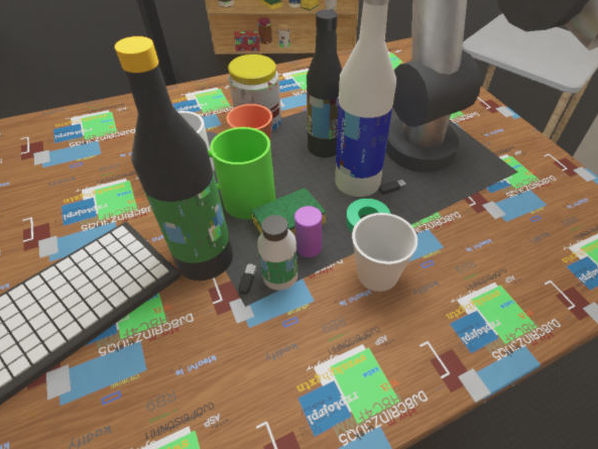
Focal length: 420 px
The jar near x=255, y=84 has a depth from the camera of 69.9 cm.
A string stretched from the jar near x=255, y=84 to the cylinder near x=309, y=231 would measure 29.6 cm.
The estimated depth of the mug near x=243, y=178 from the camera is 57.8 cm.
